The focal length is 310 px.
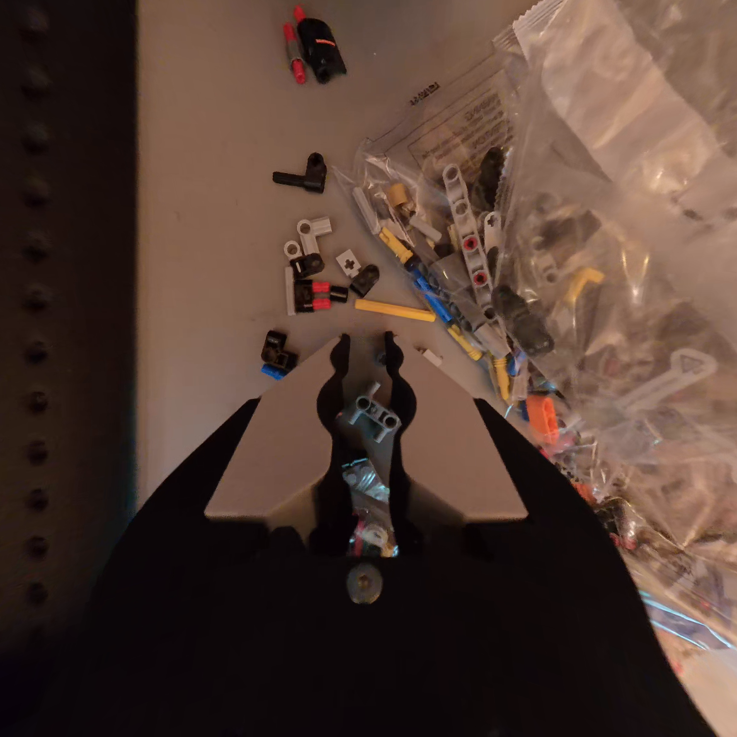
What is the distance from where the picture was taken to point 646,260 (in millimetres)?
141

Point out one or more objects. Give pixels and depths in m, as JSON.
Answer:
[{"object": "dark studded mat", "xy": [57, 317], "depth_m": 0.134}, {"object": "yellow axle", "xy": [394, 310], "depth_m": 0.150}]

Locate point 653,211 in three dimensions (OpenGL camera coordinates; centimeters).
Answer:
(12.9, 7.1, -14.0)

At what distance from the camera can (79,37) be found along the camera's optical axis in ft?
0.424

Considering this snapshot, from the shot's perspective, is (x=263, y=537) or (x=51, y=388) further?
(x=51, y=388)

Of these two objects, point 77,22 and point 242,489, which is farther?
point 77,22

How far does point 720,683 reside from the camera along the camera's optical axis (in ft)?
0.419

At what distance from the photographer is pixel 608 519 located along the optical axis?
0.480 ft

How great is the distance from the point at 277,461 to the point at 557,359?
0.424ft

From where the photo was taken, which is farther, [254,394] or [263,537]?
[254,394]

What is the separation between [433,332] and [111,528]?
7.19 inches

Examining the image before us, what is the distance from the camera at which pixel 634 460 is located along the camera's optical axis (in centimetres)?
14.0

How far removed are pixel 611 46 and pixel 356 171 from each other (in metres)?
0.126

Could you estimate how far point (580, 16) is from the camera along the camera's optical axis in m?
0.139

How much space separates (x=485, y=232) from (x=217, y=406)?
0.153m

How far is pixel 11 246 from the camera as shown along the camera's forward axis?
0.429 feet

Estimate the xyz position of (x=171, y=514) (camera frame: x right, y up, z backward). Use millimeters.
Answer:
(-40, -29, -63)

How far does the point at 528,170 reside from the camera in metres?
0.143
